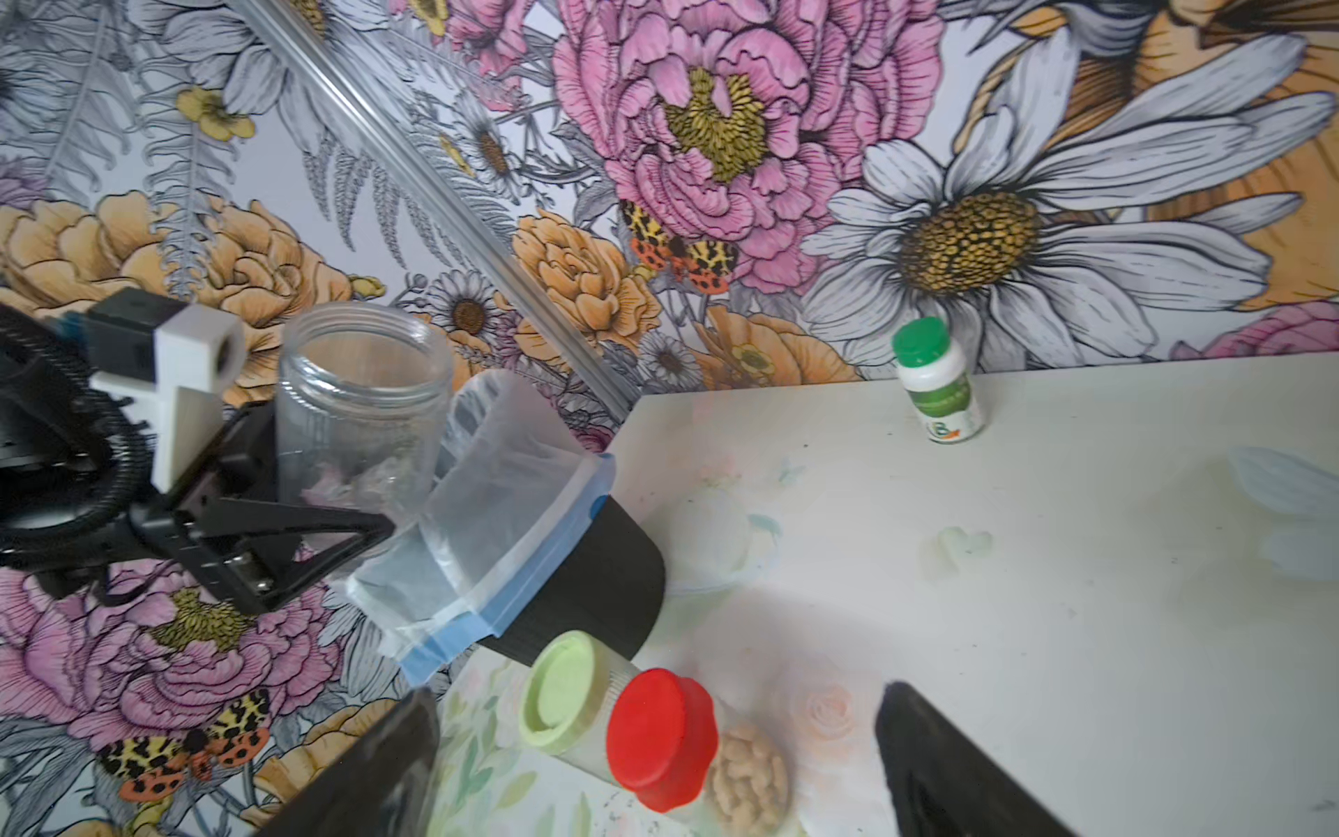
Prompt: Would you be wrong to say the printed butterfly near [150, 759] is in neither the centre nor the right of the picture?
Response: no

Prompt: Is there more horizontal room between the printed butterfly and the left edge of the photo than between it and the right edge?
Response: no

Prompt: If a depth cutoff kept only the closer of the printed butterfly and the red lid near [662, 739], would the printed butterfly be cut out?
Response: yes

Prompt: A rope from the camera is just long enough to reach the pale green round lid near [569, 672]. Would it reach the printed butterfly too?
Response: no

